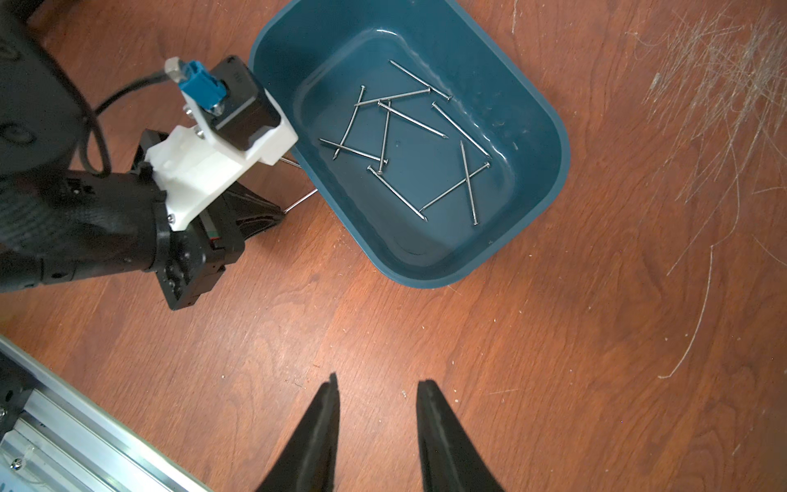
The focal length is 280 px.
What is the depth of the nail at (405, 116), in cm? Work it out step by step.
Actual size ≈ 7.5 cm
Edges: (377, 102), (447, 138)
Size in pixels = √((447 − 377)² + (138 − 102)²) = 79 px
Depth = focal length × actual size / size in pixels = 280 × 7.5 / 79 = 26.6 cm
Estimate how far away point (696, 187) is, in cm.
24.4
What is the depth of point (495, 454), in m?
0.238
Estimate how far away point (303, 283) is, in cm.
26.5
